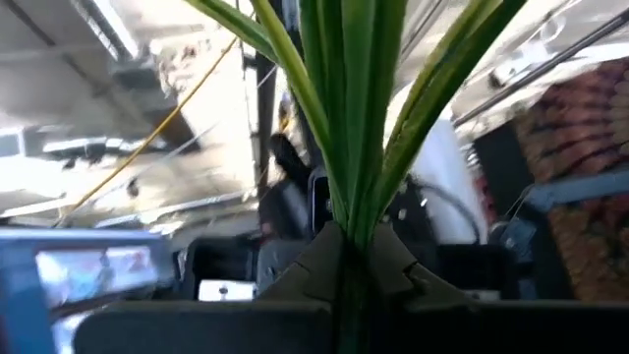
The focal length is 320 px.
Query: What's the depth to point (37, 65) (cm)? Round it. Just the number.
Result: 231
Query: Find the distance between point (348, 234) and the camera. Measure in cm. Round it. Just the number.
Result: 9
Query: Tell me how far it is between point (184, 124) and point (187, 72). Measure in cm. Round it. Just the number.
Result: 68
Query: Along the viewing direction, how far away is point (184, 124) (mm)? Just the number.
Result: 3199
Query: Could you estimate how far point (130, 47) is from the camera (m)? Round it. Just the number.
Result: 2.21
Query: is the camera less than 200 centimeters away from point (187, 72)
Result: no
